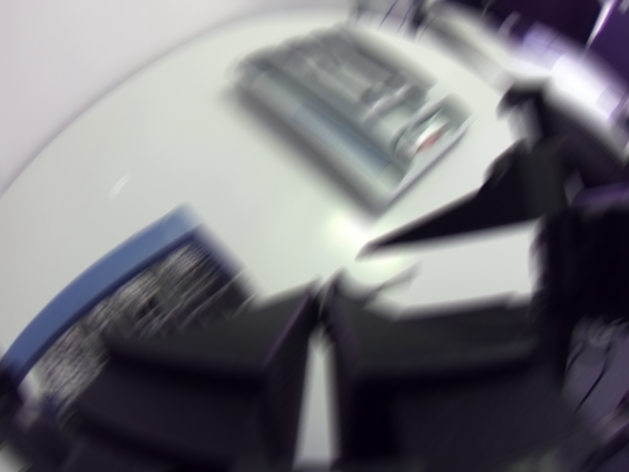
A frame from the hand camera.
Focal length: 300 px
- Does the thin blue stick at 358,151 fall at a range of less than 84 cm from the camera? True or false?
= true
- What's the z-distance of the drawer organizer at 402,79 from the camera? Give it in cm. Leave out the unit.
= 50.5
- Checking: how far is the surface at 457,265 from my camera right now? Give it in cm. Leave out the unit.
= 37.1
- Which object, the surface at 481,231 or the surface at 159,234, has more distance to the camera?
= surface at 159,234
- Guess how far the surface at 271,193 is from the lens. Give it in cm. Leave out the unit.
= 39.7
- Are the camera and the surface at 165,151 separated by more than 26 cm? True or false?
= true
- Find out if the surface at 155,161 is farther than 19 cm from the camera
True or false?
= true
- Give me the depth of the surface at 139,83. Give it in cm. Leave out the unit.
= 48.9
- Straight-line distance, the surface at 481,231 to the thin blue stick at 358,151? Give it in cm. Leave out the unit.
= 35.8
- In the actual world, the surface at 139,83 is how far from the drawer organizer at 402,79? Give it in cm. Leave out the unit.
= 54.9
